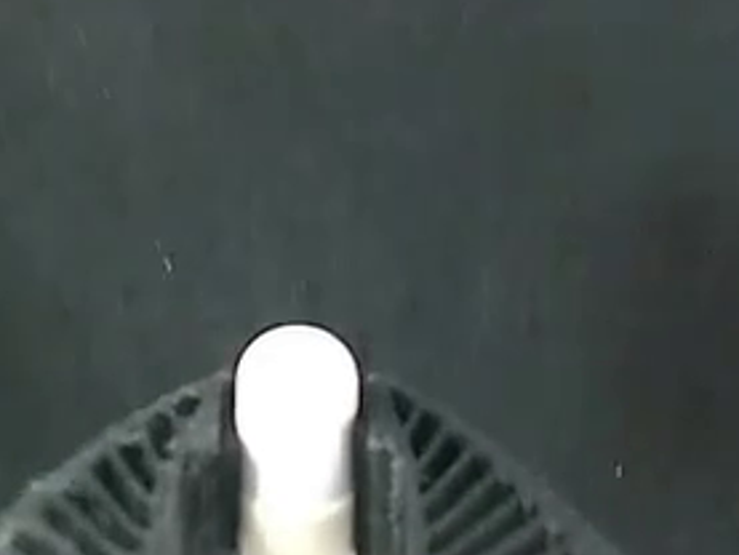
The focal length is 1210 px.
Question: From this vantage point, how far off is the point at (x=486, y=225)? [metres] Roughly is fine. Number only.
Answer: 0.22

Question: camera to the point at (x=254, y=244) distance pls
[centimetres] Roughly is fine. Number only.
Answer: 22

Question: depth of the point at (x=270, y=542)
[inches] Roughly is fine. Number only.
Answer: 5

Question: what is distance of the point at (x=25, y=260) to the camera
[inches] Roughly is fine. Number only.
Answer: 9

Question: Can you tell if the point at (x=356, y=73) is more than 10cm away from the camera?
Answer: Yes

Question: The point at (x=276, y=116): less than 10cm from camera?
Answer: No

